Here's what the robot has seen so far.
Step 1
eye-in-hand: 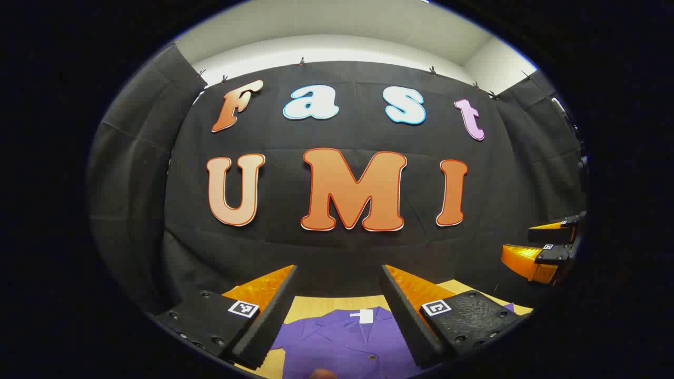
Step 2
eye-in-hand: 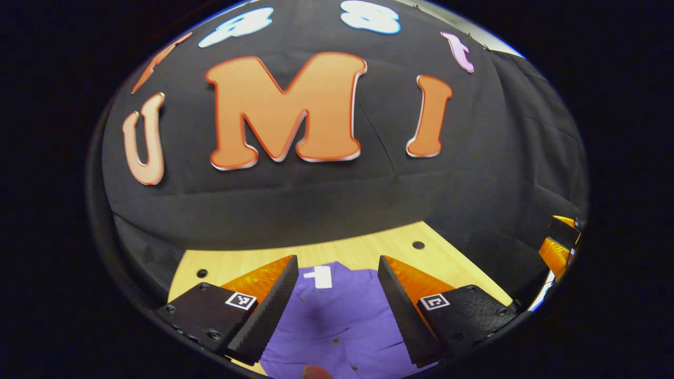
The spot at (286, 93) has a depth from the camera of 28.5 centimeters.
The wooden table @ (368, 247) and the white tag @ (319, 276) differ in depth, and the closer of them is the white tag.
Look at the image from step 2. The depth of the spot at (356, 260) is 53.9 centimeters.
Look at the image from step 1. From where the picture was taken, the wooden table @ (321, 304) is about 57.7 centimeters away.
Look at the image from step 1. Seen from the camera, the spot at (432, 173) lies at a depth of 56.9 centimeters.
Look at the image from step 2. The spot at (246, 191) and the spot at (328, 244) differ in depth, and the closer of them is the spot at (246, 191).
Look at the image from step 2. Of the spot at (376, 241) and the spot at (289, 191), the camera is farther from the spot at (376, 241).
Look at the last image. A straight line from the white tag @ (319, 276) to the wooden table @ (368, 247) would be 22.4 centimeters long.
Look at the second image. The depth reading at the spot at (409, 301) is 7.3 centimeters.
